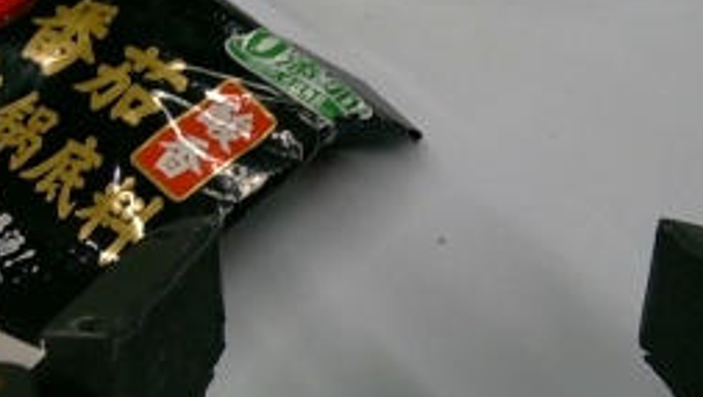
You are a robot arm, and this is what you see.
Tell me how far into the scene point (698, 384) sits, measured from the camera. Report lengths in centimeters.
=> 8.1 cm
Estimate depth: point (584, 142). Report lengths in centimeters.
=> 19.2 cm
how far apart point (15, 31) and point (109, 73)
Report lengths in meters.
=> 0.032 m
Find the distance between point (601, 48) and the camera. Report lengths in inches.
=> 8.6 in
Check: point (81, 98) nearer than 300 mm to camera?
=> Yes
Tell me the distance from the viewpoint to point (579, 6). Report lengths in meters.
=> 0.234 m
